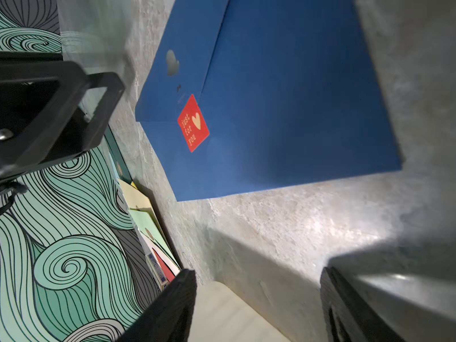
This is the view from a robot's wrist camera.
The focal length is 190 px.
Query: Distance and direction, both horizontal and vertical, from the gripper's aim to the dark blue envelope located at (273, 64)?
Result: right 0.7 centimeters, up 8.8 centimeters
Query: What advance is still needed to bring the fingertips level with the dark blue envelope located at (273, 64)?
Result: 2.3 centimeters
